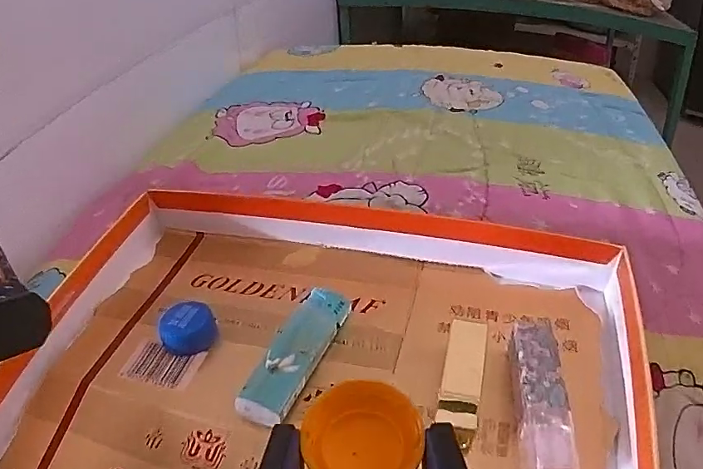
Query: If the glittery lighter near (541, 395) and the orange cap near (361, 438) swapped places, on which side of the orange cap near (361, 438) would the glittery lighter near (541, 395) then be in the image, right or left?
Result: left
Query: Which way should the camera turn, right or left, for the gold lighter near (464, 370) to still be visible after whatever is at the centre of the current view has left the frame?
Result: right
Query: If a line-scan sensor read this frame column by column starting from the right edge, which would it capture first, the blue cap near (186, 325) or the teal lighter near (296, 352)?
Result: the teal lighter
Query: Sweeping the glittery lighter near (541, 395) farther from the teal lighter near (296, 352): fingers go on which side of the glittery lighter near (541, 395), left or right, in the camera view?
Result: left
